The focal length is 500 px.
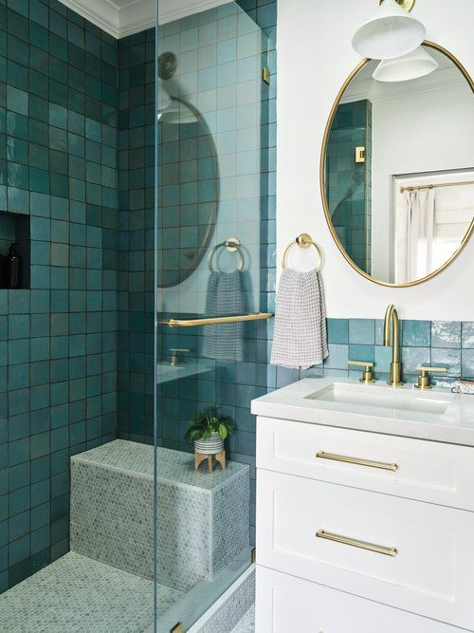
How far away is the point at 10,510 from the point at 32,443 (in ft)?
0.83

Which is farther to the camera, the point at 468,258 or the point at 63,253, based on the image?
the point at 63,253

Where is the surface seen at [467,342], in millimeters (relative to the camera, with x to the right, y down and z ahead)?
(728, 81, 1564)

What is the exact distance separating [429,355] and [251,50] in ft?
4.13

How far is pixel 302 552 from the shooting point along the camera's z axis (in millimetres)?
1367

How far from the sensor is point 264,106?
189 cm

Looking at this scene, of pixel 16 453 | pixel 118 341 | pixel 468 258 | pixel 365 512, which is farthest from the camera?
pixel 118 341

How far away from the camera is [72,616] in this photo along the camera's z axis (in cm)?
176

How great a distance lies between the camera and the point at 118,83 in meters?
2.35

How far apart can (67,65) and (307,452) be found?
6.09ft

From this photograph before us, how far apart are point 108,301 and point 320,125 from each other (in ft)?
3.94

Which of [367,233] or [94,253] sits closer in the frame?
[367,233]

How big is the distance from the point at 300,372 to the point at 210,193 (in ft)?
2.42

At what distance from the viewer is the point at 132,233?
2.29 metres

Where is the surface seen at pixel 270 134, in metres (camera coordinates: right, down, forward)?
(0.13, -0.70, 1.90)

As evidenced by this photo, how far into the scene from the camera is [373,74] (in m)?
1.68

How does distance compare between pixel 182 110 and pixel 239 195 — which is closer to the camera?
pixel 182 110

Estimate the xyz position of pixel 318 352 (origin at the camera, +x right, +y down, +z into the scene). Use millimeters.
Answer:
(287, 128, 1756)

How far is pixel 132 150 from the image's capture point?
231 cm

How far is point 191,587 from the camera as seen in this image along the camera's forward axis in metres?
1.56

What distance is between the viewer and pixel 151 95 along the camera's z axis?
7.43ft

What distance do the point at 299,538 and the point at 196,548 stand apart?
0.36 meters

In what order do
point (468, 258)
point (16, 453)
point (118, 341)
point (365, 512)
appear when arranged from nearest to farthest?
point (365, 512) < point (468, 258) < point (16, 453) < point (118, 341)
